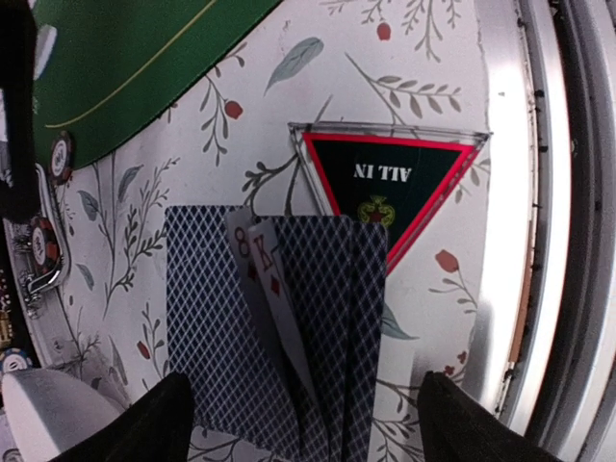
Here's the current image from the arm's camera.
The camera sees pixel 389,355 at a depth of eleven centimetres.
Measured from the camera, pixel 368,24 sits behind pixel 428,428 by three centimetres.
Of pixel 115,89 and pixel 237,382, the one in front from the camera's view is pixel 237,382.
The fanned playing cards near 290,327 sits eight centimetres from the camera.
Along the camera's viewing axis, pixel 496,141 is ten centimetres out.
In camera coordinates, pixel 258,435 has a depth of ten centimetres.
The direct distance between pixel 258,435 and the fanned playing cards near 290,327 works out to five centimetres.
